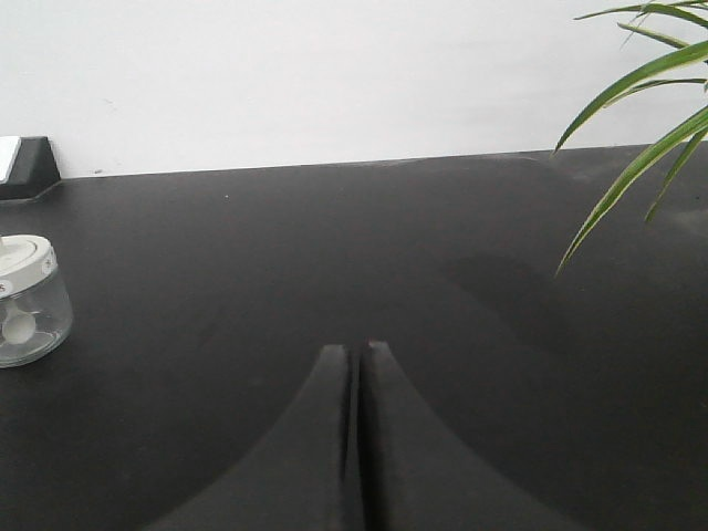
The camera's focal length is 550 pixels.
**Question:** What is the depth value of the glassware at <28, 300>?
[a] 0.400 metres
[b] 0.810 metres
**Answer:** a

**Question:** What is the distance between the camera and the spot at <337, 409>?
[a] 0.089 metres
[b] 0.176 metres
[c] 0.045 metres
**Answer:** a

**Question:** How far away from the viewer does the spot at <53, 226> sit?
[a] 1.346 metres
[b] 0.623 metres
[c] 0.916 metres
[d] 0.423 metres
**Answer:** b

**Question:** Which sits in front relative to the camera, the spot at <310, 417> or the spot at <527, 382>?
[a] the spot at <527, 382>
[b] the spot at <310, 417>
**Answer:** b

**Question:** Could you tell me how far apart the glassware at <28, 300> and the spot at <53, 226> really are?
[a] 1.699 metres
[b] 0.899 metres
[c] 0.252 metres
[d] 0.476 metres
**Answer:** c

**Question:** Depth to the spot at <575, 332>, please.
[a] 0.734 metres
[b] 1.319 metres
[c] 0.227 metres
[d] 0.408 metres
**Answer:** d

